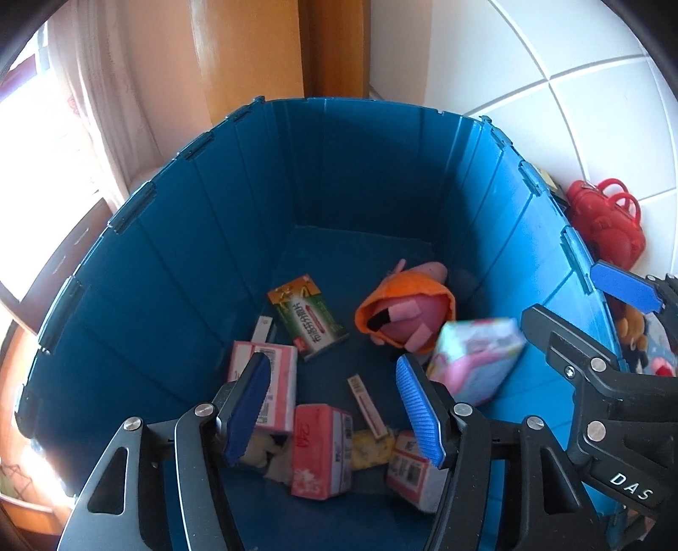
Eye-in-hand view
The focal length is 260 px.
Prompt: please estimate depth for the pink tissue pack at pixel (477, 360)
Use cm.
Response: 18.0

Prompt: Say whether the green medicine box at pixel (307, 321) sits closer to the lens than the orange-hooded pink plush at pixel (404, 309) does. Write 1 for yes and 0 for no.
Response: 0

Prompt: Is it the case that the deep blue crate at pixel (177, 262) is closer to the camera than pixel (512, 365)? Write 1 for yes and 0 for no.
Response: 0

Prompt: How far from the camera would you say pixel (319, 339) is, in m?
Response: 0.409

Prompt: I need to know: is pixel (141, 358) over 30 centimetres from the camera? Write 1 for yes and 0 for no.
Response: 0

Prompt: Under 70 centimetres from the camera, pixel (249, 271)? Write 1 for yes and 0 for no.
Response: 1

